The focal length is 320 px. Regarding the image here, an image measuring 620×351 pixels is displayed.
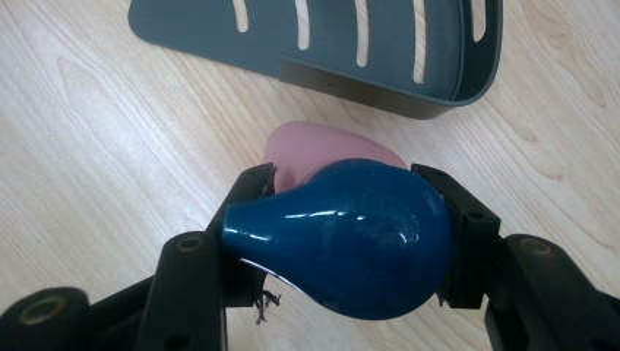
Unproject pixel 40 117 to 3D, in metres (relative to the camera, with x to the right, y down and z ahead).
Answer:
(-0.169, -0.036, 0.198)

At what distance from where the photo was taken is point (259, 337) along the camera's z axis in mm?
210

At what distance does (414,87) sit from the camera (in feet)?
0.704

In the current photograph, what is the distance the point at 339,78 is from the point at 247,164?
0.081m

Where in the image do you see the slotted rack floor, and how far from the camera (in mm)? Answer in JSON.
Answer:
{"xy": [329, 37], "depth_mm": 211}

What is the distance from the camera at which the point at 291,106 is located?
0.211m

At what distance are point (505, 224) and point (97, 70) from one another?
29.3cm

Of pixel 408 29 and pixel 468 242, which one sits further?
pixel 408 29

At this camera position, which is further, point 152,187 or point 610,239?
point 610,239

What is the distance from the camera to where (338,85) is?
19.1 centimetres

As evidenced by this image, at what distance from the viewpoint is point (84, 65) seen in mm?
200

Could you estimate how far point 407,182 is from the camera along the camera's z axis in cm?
7.9

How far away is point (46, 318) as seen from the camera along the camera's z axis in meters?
0.053

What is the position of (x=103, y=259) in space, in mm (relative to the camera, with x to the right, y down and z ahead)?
(-132, 54, 201)

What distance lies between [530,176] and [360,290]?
21.0cm

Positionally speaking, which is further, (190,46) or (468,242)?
(190,46)

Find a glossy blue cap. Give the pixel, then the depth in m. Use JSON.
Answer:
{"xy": [351, 234], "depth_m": 0.073}

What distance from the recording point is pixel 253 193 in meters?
0.092

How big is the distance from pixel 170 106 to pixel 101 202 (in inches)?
2.97
